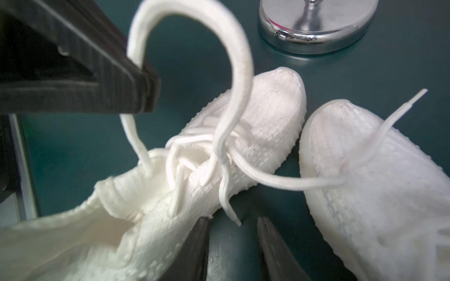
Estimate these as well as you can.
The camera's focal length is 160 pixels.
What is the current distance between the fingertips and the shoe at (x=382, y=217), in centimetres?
8.9 centimetres

